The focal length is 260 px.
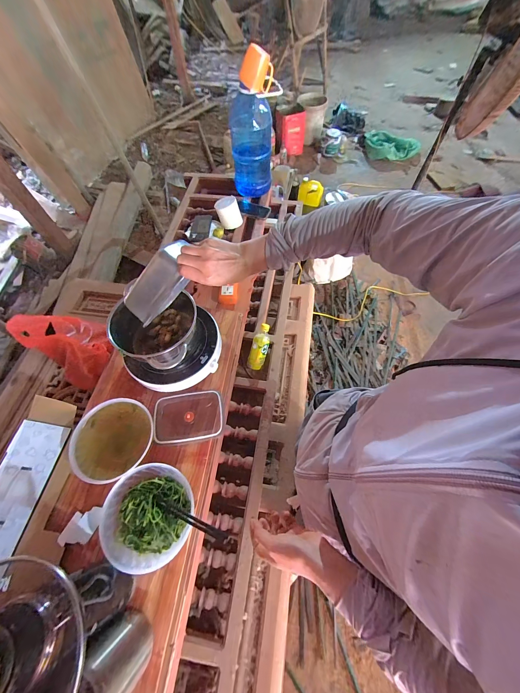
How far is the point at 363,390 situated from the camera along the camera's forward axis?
0.491 meters

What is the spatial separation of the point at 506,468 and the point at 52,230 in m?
2.279

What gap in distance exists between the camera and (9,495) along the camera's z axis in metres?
0.562

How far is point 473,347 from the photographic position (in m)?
0.218

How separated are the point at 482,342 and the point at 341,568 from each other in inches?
13.24

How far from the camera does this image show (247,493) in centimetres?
74.3

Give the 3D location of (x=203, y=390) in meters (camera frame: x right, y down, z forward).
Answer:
(-0.153, 0.119, 0.694)

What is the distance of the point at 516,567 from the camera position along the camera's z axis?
133mm

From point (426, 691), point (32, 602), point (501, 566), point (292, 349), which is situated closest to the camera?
point (501, 566)

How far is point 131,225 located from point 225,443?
205.5 cm

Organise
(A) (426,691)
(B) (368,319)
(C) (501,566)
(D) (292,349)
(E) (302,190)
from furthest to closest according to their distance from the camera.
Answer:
(E) (302,190) → (B) (368,319) → (D) (292,349) → (A) (426,691) → (C) (501,566)

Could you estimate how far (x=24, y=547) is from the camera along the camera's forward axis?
51.4 cm

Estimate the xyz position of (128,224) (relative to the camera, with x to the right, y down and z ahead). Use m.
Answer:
(-1.068, -0.991, 2.091)

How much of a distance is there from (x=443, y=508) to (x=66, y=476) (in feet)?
2.492

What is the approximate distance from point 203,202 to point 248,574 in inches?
52.33

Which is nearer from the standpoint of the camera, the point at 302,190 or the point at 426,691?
the point at 426,691

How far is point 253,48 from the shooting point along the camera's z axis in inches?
31.90

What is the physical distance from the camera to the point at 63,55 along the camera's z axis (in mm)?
1346

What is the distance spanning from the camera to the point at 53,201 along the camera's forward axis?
210.5 centimetres

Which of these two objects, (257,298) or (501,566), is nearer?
(501,566)

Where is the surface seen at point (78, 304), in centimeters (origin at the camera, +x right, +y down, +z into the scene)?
(-80.6, -18.8, 114.4)

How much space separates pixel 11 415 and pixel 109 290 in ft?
2.007

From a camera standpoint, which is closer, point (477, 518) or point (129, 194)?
point (477, 518)
